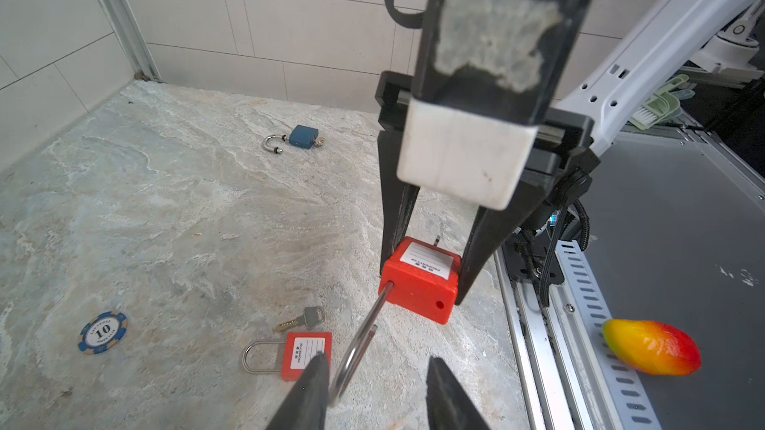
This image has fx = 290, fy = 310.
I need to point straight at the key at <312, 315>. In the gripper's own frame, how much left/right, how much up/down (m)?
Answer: 0.069 m left and 0.161 m down
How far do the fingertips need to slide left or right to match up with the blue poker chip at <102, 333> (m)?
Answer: 0.278 m left
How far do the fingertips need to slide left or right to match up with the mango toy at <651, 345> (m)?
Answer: 0.284 m right
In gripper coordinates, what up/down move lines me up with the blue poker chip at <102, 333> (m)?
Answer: 0.152 m down
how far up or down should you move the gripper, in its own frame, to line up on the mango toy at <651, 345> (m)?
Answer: 0.163 m down
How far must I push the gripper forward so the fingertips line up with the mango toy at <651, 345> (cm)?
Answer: approximately 13.6 cm
